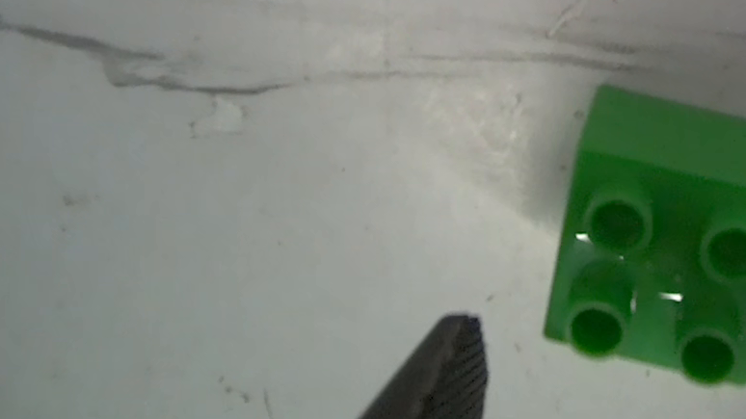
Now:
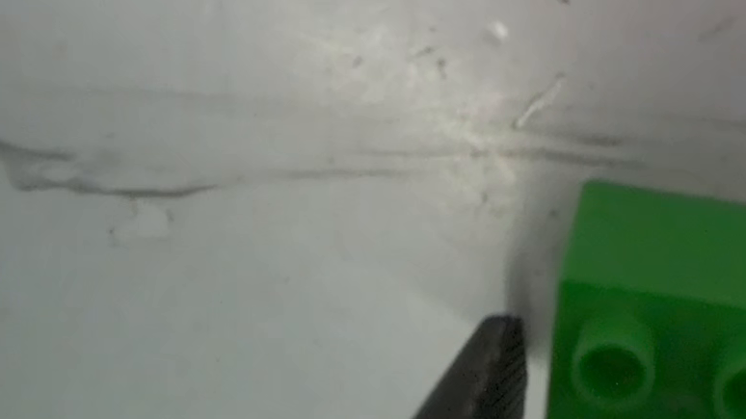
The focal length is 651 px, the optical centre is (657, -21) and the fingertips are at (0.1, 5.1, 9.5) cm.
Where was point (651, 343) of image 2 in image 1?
[650, 206]
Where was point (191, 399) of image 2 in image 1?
[253, 279]
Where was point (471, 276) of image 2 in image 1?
[503, 169]
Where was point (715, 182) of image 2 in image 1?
[717, 88]
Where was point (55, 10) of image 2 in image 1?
out of view
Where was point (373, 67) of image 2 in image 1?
out of view
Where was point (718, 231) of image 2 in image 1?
[719, 124]
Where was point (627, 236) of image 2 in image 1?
[636, 123]
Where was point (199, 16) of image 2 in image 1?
out of view
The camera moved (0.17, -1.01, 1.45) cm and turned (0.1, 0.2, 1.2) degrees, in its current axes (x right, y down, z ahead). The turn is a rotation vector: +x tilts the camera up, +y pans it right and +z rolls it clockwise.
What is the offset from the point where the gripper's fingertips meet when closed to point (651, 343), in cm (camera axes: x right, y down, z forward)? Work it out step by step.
Match in image 1: (650, 206)
Lens distortion: small
Without the rotation = (650, 206) rotated by (-0.1, -0.2, -1.2) degrees = (652, 207)
Parallax in y = 207 - 343 = -136 px
Pixels from centre = 207 - (-21) = 228 px
Depth = (focal length × move down - pixels from centre × move ahead) / parallax = (651 × (-1.01) - 228 × 1.45) / (-136) = (-657.51 - 330.6) / (-136) = -988.11 / (-136) = 7.3 cm
Right of the camera ≈ -0.1 cm
Down from the camera ≈ 3.8 cm
Offset = (right, down, depth) - fingertips = (-0.1, 3.8, 7.3) - (0.1, 5.1, 9.5) = (-0.2, -1.3, -2.2) cm
Between the fingers? no
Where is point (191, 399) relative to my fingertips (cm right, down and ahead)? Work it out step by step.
Match in image 1: (253, 279)
Lens distortion: small
Without the rotation = (253, 279) rotated by (-0.1, -0.2, -1.2) degrees = (256, 289)
Parallax in y = 289 - 399 = -110 px
Pixels from centre = 289 - (-21) = 310 px
Depth = (focal length × move down - pixels from centre × move ahead) / parallax = (651 × (-1.01) - 310 × 1.45) / (-110) = (-657.51 - 449.5) / (-110) = -1107.01 / (-110) = 10.1 cm
Right of the camera ≈ -7.3 cm
Down from the camera ≈ 6.1 cm
Offset = (right, down, depth) - fingertips = (-7.3, 6.1, 10.1) - (0.1, 5.1, 9.5) = (-7.4, 1.0, 0.6) cm
Between the fingers? no
